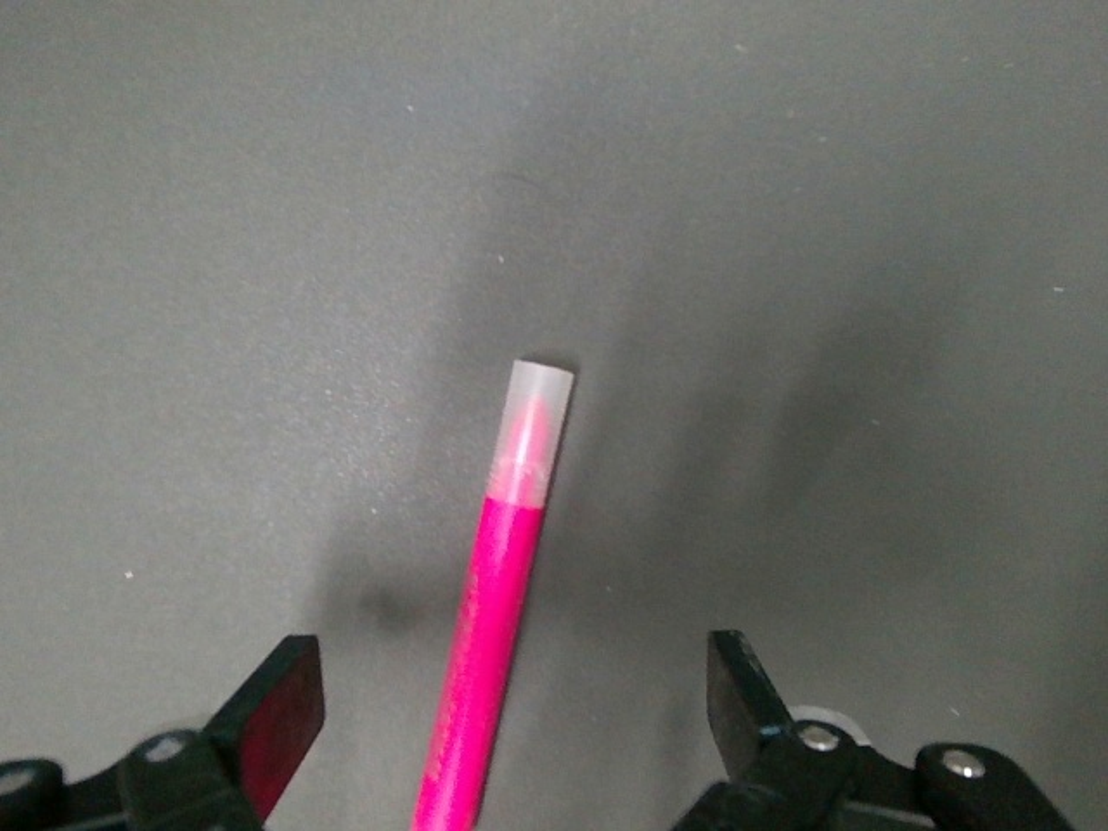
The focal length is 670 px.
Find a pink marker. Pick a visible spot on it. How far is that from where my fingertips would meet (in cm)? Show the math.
Where the fingertips would meet: pixel (517, 676), depth ≈ 16.4 cm
Pink marker: pixel (494, 615), depth ≈ 16.7 cm
Forward = object depth − fingertip depth = 16.7 − 16.4 = 0.3 cm
Right of the fingertips ≈ -0.6 cm
Down from the fingertips ≈ -1.4 cm
Straight-line distance = √(forward² + right² + down²) = √(0.3² + (-0.6)² + (-1.4)²) = 1.6 cm
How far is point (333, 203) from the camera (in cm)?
17.0
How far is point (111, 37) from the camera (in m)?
0.167
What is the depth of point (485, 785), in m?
0.177
